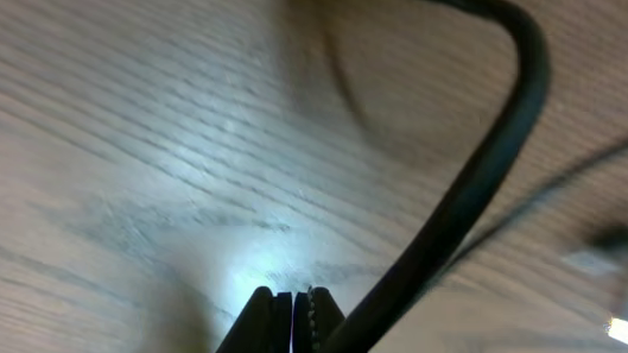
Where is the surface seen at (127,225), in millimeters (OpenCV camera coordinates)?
(-92, 24, 184)

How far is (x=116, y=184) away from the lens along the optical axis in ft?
0.575

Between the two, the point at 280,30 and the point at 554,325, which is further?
the point at 554,325

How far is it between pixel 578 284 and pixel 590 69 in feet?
0.377

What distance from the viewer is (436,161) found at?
18.0cm

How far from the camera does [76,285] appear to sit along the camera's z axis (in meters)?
0.196

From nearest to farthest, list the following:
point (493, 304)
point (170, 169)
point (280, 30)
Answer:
point (280, 30) → point (170, 169) → point (493, 304)

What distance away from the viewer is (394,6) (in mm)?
153

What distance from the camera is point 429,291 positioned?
210mm

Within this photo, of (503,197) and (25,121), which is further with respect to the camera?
(503,197)

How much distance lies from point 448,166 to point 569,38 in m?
0.070

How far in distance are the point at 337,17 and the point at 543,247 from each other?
154 mm

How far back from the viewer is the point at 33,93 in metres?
0.157

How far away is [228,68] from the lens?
0.519 ft

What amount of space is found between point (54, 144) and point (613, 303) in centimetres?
29.8

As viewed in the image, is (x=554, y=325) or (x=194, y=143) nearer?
(x=194, y=143)

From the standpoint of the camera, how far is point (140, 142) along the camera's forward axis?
0.168 m

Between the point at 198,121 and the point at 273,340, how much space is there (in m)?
0.115

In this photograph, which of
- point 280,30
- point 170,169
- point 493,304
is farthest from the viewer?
point 493,304

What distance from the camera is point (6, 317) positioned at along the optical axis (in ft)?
0.662

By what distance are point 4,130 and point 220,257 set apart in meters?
0.113

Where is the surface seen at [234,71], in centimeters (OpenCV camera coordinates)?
(-3.3, -4.4, 15.9)

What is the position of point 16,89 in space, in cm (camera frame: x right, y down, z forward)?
(-12.7, -3.7, 15.6)
